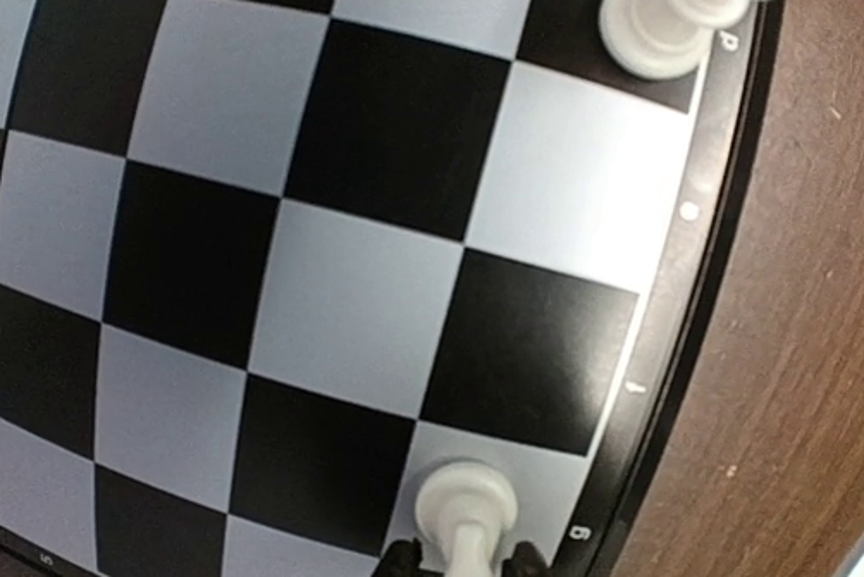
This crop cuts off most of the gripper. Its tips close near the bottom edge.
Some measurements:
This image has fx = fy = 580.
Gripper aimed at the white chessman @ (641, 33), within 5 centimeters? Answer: no
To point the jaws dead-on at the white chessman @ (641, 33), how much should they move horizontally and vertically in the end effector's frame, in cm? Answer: Move 2.7 centimeters to the right and 8.6 centimeters up.
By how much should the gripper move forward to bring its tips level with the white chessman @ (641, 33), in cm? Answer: Close to 2.7 centimeters.
